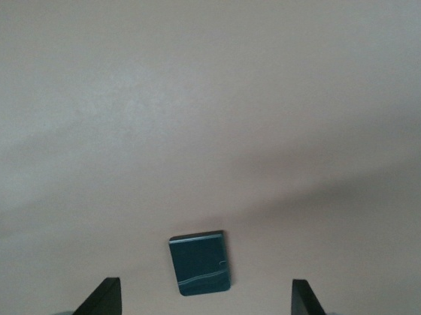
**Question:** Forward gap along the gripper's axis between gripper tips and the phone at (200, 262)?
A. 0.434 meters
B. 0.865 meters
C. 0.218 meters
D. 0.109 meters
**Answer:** C

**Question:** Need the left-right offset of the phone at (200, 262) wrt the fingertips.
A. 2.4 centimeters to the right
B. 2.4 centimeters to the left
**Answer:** B

